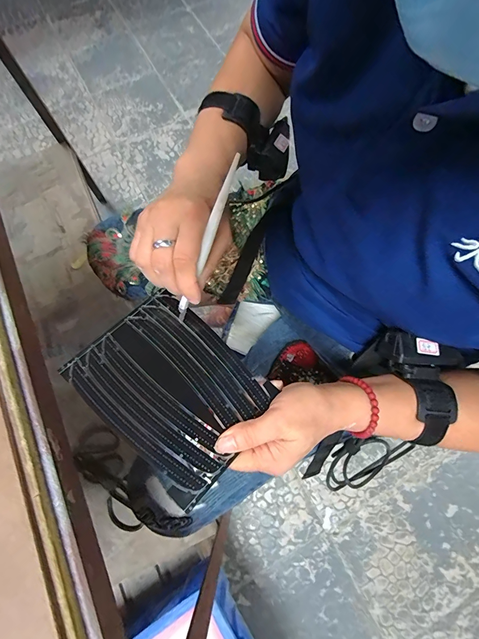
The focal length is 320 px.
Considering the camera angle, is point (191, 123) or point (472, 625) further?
point (191, 123)

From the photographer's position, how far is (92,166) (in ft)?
3.948

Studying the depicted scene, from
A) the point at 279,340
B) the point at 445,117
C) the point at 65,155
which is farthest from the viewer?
the point at 65,155

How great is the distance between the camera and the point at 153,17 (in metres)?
1.356

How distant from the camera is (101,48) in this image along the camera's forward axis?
52.37 inches

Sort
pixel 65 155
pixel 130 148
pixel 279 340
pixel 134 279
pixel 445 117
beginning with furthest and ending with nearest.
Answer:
1. pixel 130 148
2. pixel 65 155
3. pixel 134 279
4. pixel 279 340
5. pixel 445 117

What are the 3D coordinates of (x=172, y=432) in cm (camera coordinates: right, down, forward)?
(-5.5, 9.3, 26.4)

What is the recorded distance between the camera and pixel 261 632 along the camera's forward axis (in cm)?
80.5

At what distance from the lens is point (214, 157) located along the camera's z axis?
0.310 metres

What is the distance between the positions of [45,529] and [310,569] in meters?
0.885

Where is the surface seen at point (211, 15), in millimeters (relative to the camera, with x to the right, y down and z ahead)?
(-121, -1311, 1388)

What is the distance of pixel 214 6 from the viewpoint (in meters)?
1.397

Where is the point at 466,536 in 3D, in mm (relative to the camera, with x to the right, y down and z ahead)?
(620, 590, 876)

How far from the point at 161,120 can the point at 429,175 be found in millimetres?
1340

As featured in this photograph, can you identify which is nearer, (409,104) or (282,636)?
(409,104)

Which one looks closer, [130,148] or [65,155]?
[65,155]

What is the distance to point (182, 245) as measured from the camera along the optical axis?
0.254 meters

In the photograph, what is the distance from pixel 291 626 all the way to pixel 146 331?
3.107 ft

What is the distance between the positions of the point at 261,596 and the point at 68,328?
841 mm

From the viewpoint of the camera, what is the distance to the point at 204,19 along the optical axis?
1.378 metres

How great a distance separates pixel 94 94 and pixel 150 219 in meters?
1.375

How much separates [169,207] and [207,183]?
0.176 ft

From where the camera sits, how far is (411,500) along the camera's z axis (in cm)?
89.3
